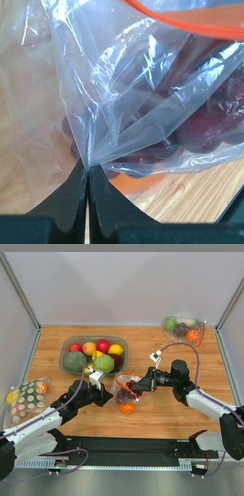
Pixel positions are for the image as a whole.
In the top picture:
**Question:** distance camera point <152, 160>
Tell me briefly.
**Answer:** Depth: 15.1 cm.

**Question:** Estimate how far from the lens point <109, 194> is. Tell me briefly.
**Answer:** Roughly 9.7 cm.

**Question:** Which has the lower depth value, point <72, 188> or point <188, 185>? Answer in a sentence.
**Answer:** That's point <72, 188>.

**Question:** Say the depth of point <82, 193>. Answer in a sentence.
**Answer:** Its depth is about 9.8 cm.

